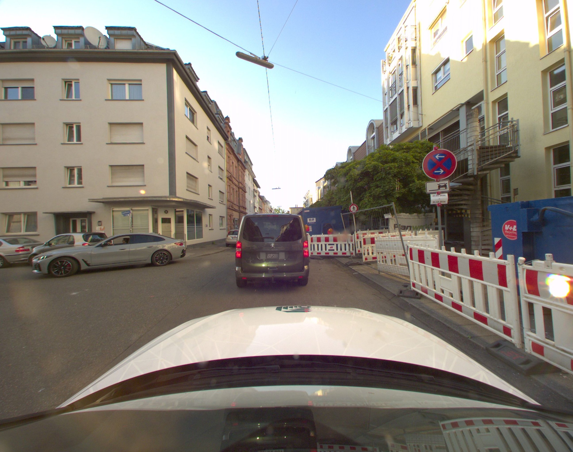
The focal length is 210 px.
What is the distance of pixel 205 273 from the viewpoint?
7193 millimetres

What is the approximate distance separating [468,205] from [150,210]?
17000 millimetres

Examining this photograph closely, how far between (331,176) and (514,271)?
33.4 feet

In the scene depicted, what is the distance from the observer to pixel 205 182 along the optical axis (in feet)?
63.6

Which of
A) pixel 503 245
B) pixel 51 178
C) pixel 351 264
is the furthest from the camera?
pixel 51 178

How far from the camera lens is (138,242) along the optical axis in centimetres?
870

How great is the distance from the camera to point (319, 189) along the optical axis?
58.5 m

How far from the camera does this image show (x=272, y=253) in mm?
5143

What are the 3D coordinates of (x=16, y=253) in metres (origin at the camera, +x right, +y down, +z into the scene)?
(-12.85, 1.33, 10.05)

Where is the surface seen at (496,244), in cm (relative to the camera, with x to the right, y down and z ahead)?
(382, 36, 398)

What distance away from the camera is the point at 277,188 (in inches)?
1281

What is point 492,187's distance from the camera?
10015 mm

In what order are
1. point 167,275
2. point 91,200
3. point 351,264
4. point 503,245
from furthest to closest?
point 91,200
point 351,264
point 167,275
point 503,245

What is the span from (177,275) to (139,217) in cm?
930

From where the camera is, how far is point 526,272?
7.20ft

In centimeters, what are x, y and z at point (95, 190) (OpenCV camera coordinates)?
(-1231, -216, 1355)

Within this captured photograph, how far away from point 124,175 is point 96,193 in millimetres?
1978

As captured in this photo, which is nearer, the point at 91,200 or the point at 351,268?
the point at 351,268

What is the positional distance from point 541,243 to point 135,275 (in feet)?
33.1

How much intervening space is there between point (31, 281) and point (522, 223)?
12.6 m

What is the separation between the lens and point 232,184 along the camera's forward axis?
2956 centimetres

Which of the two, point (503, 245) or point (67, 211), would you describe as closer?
point (503, 245)

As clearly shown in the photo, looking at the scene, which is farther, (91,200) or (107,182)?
(107,182)
